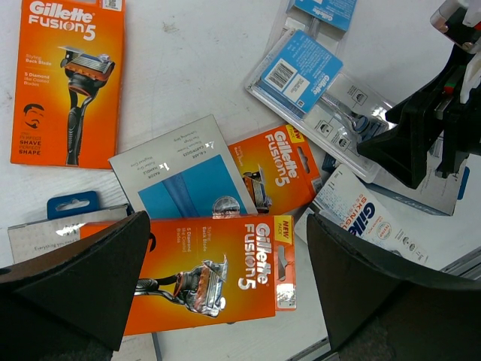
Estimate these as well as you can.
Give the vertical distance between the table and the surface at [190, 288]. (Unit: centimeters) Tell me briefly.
Its height is 8 cm.
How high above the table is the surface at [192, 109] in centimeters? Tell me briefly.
Its height is 0 cm.
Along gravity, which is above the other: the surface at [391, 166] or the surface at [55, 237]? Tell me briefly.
It's the surface at [391, 166].
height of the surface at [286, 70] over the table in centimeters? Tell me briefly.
It's 4 cm up.
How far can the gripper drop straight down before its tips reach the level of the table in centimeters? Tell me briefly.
The drop is 21 cm.
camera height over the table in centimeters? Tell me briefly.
It's 36 cm up.
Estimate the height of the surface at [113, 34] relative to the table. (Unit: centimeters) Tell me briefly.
It's 2 cm up.
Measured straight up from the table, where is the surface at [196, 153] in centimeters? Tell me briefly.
It's 6 cm up.
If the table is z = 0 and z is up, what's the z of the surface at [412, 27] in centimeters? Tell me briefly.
It's 0 cm up.
